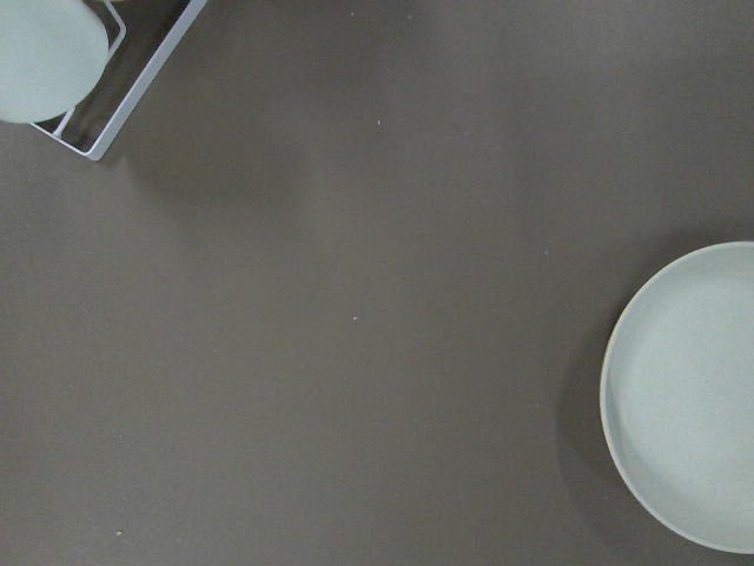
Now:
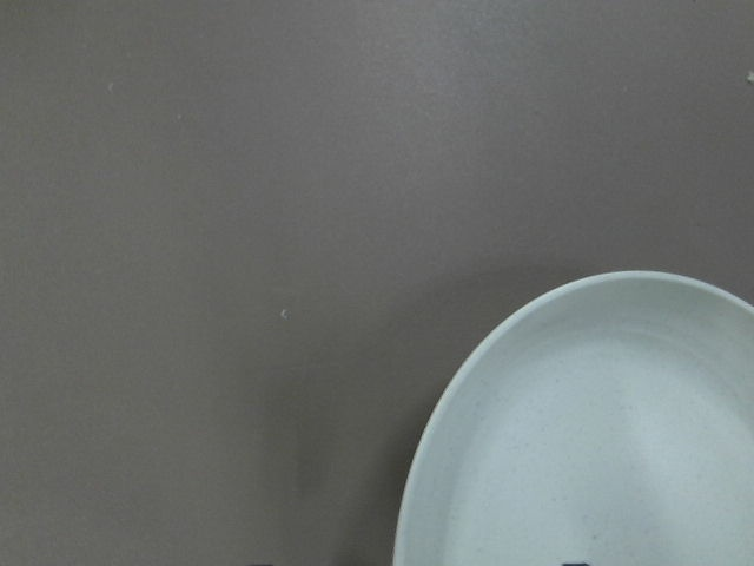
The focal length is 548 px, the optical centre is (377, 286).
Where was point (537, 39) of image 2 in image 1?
out of view
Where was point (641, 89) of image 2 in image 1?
out of view
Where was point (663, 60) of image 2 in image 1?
out of view
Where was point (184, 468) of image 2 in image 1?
[544, 286]
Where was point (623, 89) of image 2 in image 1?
out of view
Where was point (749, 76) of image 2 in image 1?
out of view
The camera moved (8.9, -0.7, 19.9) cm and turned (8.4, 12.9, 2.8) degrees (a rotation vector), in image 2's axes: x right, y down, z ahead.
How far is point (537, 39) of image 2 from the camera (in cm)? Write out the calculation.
Same point in image 1: out of view, so can't triangulate
Estimated depth ~ 23.9 cm
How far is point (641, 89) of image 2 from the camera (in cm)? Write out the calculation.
Same point in image 1: out of view, so can't triangulate
Estimated depth ~ 25.1 cm
